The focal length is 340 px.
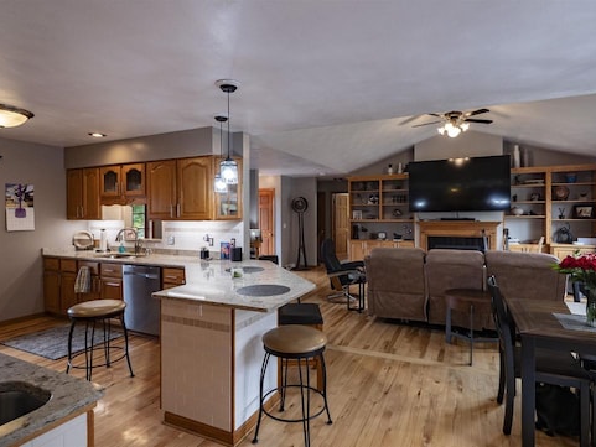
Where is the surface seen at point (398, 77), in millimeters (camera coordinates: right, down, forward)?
(749, -1085, 2462)

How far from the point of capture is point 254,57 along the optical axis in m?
2.15

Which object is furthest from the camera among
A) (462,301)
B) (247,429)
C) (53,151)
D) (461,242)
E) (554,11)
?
(461,242)

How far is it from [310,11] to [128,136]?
134 inches

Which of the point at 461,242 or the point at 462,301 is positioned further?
the point at 461,242

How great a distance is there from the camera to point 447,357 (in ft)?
10.6

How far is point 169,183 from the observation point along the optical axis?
4046 mm

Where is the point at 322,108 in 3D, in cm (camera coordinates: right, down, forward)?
(24, -109, 318)

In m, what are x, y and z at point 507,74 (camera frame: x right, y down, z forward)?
(1.53, -1.09, 2.39)

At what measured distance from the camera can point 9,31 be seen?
6.17ft

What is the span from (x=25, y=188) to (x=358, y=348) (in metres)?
4.68

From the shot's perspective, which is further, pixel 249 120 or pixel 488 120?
pixel 488 120

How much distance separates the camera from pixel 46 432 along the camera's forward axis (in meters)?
0.94

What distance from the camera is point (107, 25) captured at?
1808mm

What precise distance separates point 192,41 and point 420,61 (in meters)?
1.44

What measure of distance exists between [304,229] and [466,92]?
21.8 ft

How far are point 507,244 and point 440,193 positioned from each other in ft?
5.49

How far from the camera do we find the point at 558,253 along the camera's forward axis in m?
6.23

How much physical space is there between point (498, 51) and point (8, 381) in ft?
9.34

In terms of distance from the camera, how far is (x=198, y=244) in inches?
168

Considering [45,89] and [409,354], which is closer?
[45,89]

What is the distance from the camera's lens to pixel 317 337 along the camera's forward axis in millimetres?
2045

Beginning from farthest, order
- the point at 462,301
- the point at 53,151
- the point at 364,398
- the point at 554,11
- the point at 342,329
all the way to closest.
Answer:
the point at 53,151 > the point at 342,329 > the point at 462,301 > the point at 364,398 > the point at 554,11
